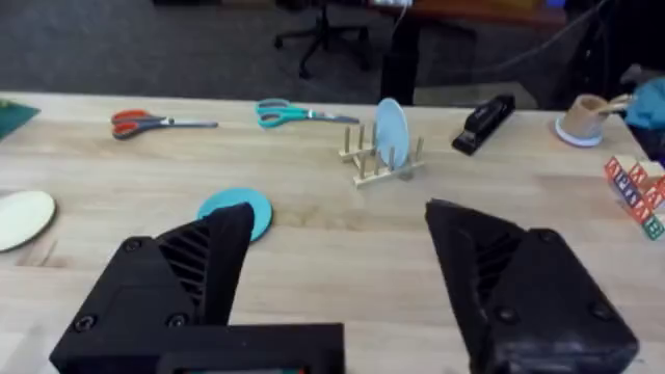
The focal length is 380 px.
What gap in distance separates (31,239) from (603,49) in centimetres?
245.5

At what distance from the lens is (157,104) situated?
793 millimetres

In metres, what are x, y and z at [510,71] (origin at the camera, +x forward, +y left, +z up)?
(2.428, -1.108, 0.705)

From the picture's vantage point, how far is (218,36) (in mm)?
2868

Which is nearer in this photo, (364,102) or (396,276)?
(396,276)

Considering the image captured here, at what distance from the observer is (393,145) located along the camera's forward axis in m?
0.61

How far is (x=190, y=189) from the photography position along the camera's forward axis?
2.071 ft

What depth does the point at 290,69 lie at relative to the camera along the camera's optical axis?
2536mm

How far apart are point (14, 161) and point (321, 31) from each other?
2.13 meters

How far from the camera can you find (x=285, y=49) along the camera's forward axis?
106.68 inches

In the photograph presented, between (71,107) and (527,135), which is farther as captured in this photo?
(71,107)

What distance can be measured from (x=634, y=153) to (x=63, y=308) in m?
0.93

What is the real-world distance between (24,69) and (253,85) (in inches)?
64.33

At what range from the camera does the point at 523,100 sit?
2064 millimetres

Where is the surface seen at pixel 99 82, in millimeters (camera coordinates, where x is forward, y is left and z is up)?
(2474, 1550, 645)

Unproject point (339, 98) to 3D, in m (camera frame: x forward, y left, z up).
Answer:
(2.309, -0.013, 0.506)

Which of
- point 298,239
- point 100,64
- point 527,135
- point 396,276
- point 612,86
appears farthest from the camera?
point 100,64

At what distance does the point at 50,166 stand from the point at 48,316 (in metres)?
0.30

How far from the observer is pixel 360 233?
56.7 cm

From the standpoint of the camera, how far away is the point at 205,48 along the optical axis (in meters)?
2.75

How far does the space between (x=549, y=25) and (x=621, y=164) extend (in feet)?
2.89

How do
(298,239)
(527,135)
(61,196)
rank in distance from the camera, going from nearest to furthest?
(298,239) → (61,196) → (527,135)

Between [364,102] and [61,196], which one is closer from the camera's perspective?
[61,196]
